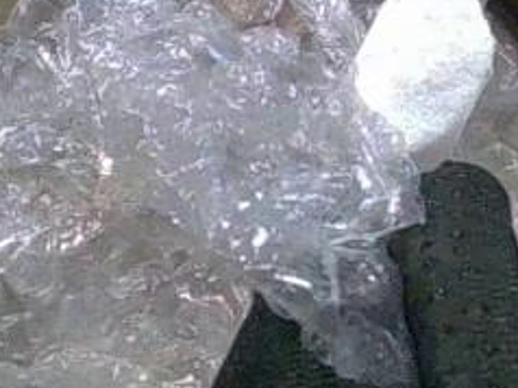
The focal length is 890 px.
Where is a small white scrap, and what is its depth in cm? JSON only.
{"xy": [423, 62], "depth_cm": 8.7}
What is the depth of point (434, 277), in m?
0.07
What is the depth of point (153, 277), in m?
0.11
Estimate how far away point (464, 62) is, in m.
0.09
